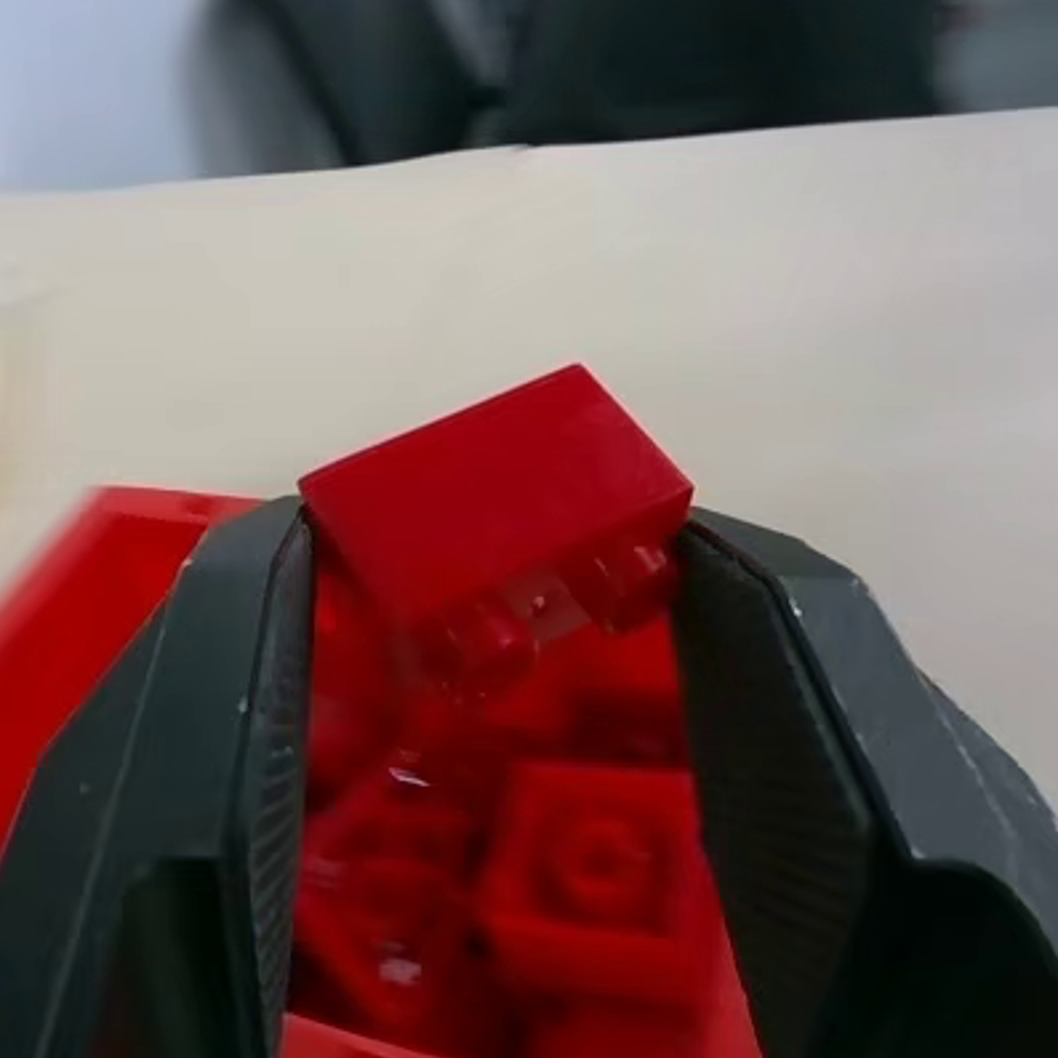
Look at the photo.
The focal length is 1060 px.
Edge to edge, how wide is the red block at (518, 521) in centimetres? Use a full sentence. The physical width of the red block at (518, 521) comes out to 3.1 centimeters.
